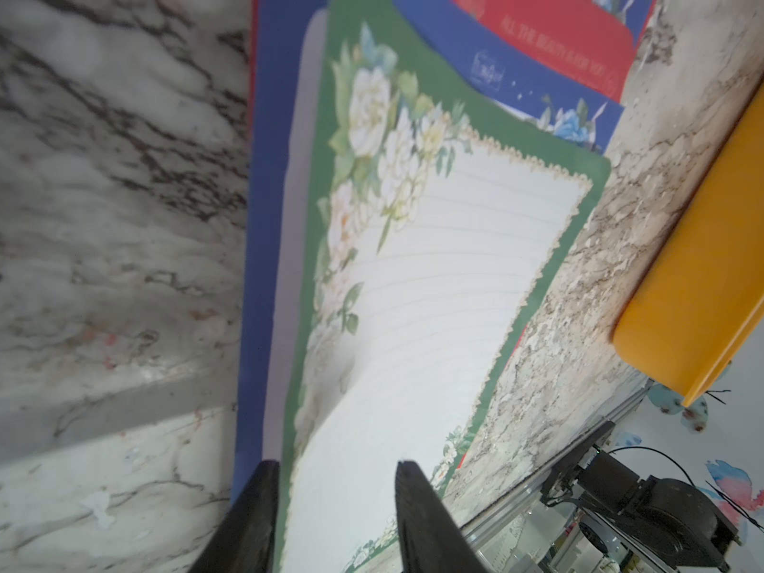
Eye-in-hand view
remaining gripper advance to the shallow yellow-orange plastic tray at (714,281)? Reply in plain English.
About 17.2 centimeters along the axis.
Looking at the image, how far left or right of the fingertips is the shallow yellow-orange plastic tray? Reply in plain English.
It comes to 30.7 centimeters right.
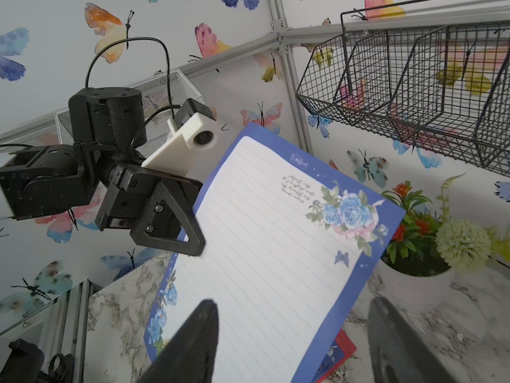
remaining gripper advance to the potted flower? Reply in plain English.
About 24.4 centimeters along the axis.
Looking at the image, how far left or right of the fingertips is the potted flower? Reply in plain English.
It comes to 21.3 centimeters right.
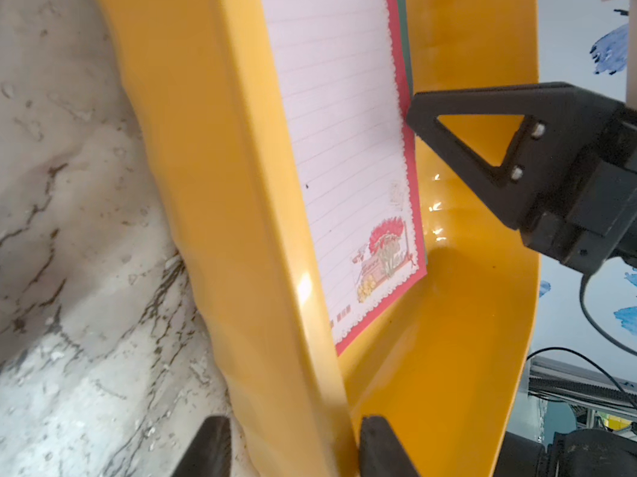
remaining gripper advance to the shallow yellow-orange plastic tray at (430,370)? Reply in plain English.
About 11.8 centimeters along the axis.
Looking at the image, how far left or right of the fingertips is the shallow yellow-orange plastic tray? Reply in plain English.
It comes to 8.8 centimeters right.
